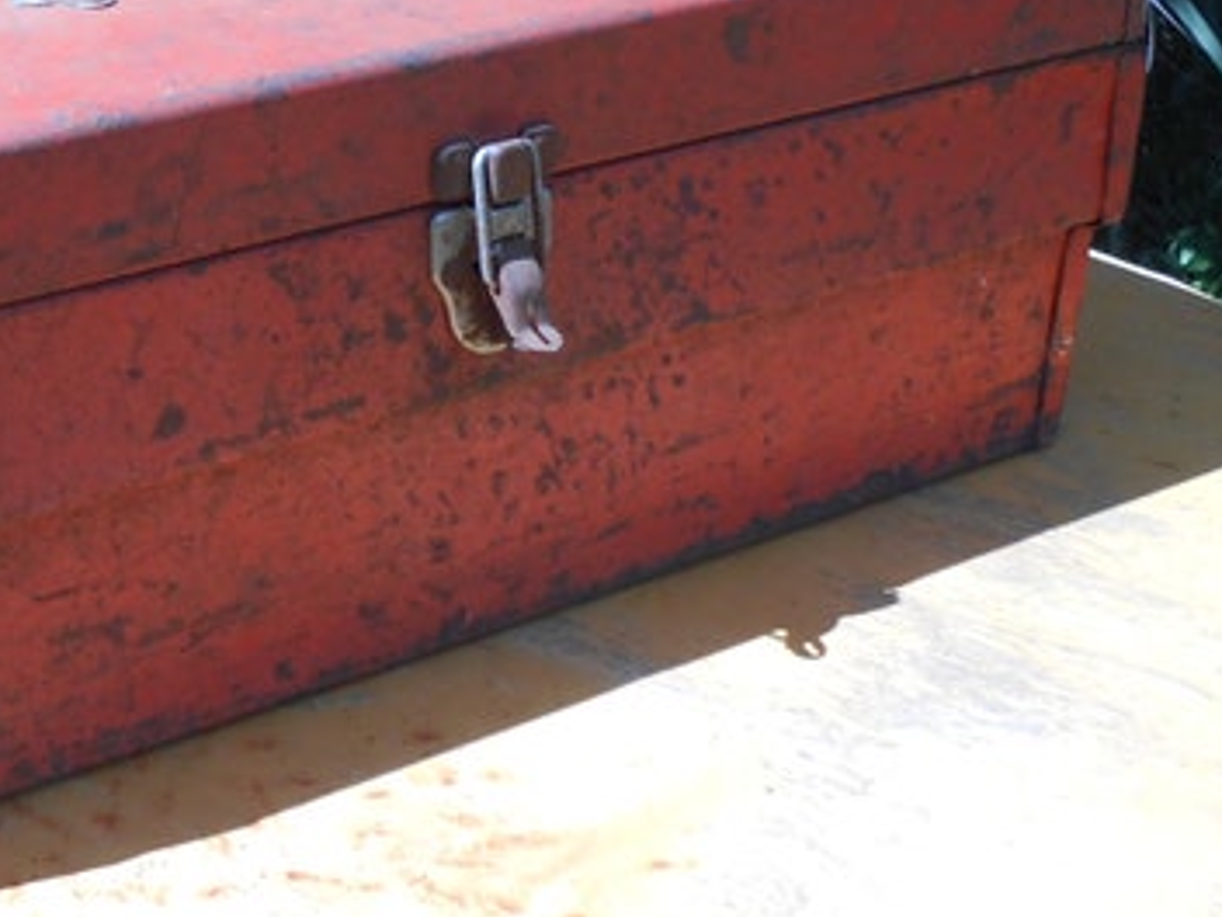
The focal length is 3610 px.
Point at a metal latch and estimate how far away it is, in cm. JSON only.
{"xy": [494, 241], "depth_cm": 100.3}
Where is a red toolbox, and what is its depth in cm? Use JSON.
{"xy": [248, 296], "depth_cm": 98.4}
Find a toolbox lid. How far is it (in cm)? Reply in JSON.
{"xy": [237, 88], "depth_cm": 96.8}
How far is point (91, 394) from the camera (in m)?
0.965
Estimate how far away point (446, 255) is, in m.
1.008
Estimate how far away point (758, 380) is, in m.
1.099
